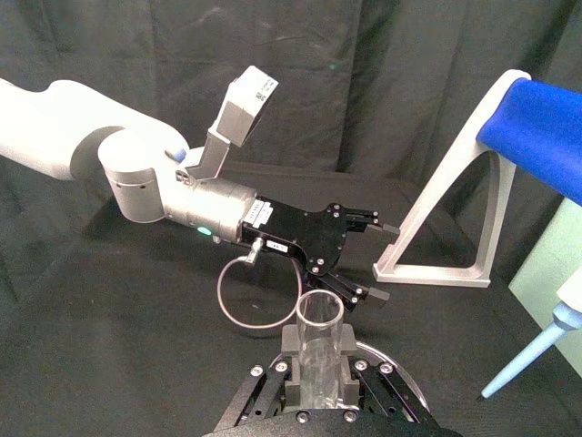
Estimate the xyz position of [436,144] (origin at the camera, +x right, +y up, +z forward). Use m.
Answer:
(0.312, 0.161, 0.765)

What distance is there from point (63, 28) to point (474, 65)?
0.791 m

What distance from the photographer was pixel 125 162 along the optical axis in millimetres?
329

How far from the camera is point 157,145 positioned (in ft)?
1.155

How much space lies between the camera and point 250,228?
340 mm

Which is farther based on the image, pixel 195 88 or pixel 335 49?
pixel 195 88

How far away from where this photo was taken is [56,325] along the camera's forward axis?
1.173 ft

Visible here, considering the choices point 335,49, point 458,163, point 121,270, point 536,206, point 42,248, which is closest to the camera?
point 458,163

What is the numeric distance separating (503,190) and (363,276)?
0.204 m

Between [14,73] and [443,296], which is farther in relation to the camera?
[14,73]

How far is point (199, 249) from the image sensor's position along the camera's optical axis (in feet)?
1.611

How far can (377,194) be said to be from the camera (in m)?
0.726

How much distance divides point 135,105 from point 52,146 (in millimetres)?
440

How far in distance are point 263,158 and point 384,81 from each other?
0.296 metres

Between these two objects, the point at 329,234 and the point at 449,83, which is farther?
the point at 449,83

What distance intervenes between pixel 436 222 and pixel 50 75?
822 mm

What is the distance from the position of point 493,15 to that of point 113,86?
2.425ft

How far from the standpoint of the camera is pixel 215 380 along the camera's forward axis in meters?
0.331

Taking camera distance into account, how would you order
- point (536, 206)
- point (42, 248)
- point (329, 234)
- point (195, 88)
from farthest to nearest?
point (42, 248) > point (536, 206) > point (195, 88) > point (329, 234)

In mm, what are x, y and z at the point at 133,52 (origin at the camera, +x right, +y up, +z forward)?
(-307, 325, 693)

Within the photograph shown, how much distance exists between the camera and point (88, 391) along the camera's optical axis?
1.001 feet

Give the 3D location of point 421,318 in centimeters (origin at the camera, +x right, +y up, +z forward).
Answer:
(16.3, -12.3, 44.4)

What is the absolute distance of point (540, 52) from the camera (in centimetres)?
65.9
